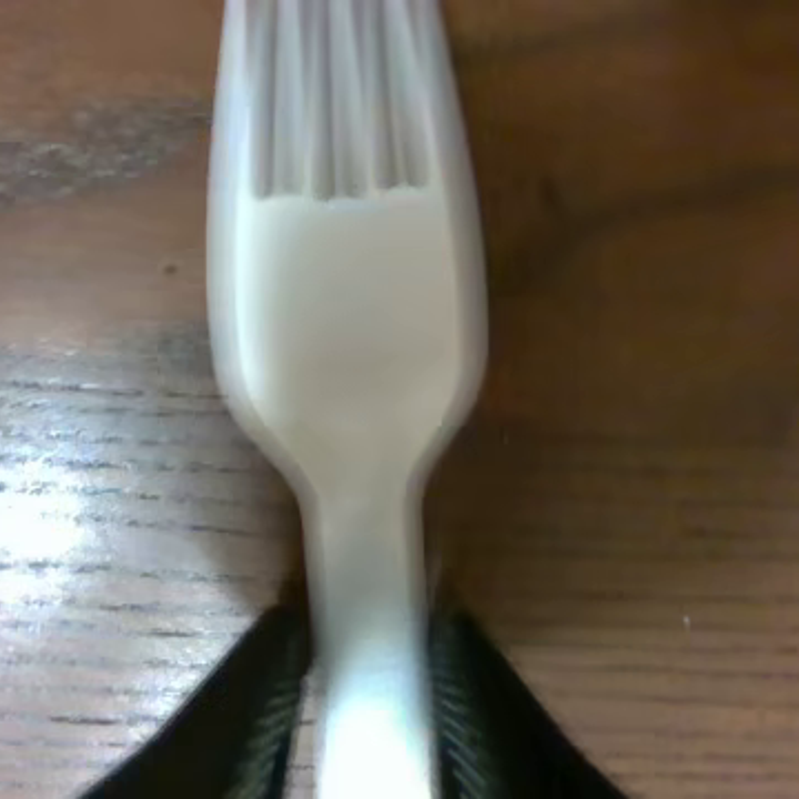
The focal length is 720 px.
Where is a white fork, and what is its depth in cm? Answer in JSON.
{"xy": [342, 214], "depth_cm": 7.5}
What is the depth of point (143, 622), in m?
0.096
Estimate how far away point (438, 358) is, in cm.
7.9
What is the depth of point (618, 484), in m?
0.090
